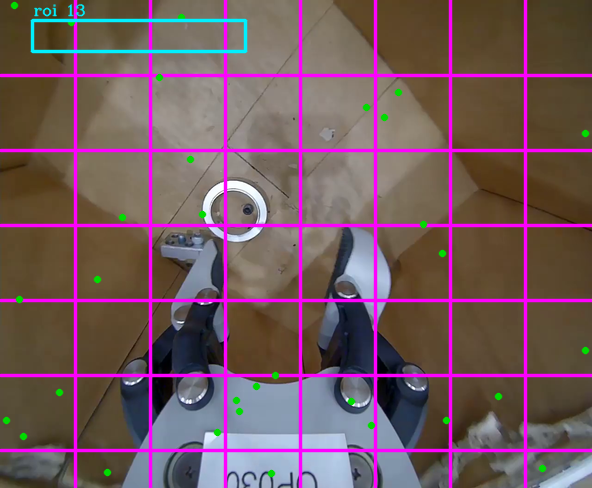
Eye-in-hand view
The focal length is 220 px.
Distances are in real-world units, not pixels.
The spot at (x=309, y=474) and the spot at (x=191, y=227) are 663 mm apart.
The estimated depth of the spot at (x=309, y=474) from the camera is 108 mm.
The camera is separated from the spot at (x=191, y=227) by 679 mm.
